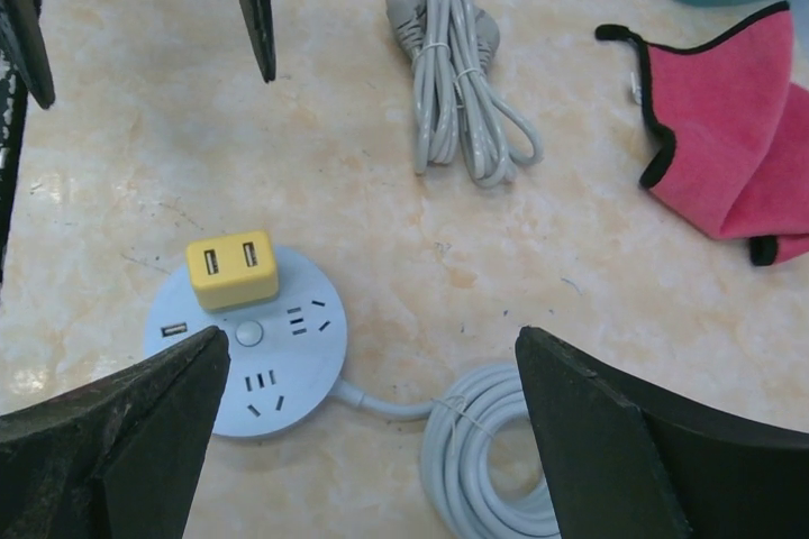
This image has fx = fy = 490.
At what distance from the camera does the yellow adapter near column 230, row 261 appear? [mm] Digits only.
228
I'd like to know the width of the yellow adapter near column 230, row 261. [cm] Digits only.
4.0
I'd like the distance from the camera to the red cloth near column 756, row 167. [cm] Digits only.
38.1
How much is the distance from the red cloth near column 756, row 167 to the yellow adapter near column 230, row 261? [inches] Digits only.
15.9
